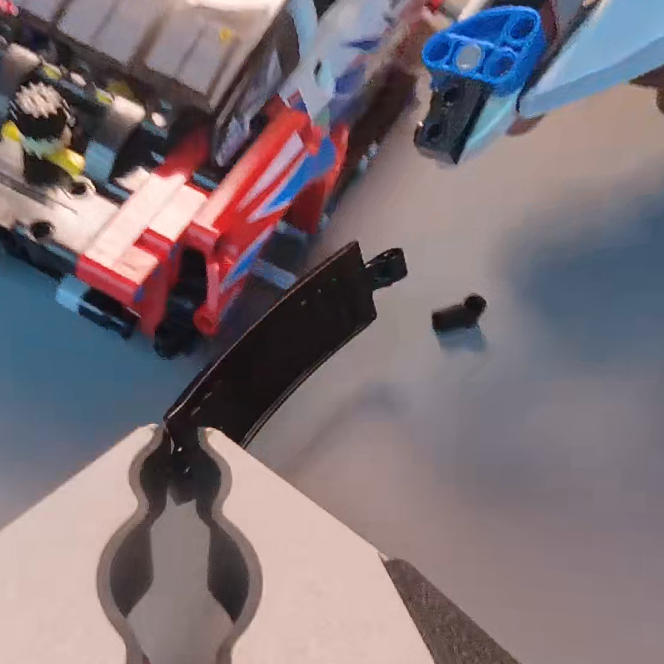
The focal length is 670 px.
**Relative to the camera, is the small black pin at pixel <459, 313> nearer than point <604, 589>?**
Nope.

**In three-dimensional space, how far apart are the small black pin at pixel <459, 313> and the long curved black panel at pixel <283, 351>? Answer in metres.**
That's roughly 0.08 metres.

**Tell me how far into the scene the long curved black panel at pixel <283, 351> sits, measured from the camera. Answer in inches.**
The depth is 7 inches.

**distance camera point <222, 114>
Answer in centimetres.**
Depth: 18 centimetres.

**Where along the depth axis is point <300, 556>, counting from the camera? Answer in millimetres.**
93 millimetres or so.

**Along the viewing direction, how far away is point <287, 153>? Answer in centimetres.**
It's 20 centimetres away.

